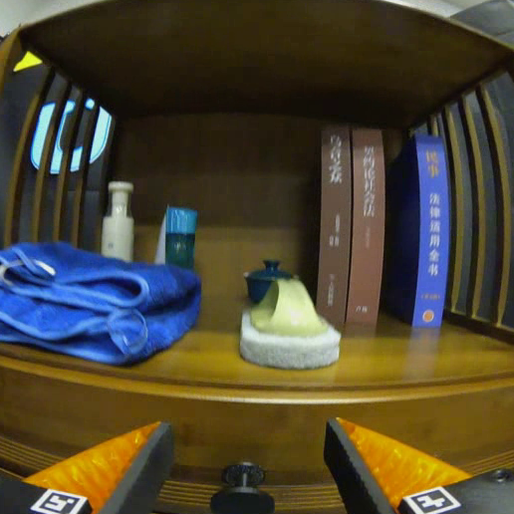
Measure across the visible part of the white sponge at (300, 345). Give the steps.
Actual size ≈ 6.9 cm
Edge pixels: (240, 336), (338, 351)
Size in the image = √((338 − 240)² + (351 − 336)²) = 99 px
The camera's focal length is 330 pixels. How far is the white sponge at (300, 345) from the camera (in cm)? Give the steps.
Depth = focal length × actual size ÷ size in the image = 330 × 6.9 ÷ 99 = 23.0 cm
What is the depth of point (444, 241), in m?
0.33
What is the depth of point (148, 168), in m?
0.49
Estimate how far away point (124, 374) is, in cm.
18.2
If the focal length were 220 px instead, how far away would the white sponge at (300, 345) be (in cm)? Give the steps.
Depth = focal length × actual size ÷ size in the image = 220 × 6.9 ÷ 99 = 15.3 cm
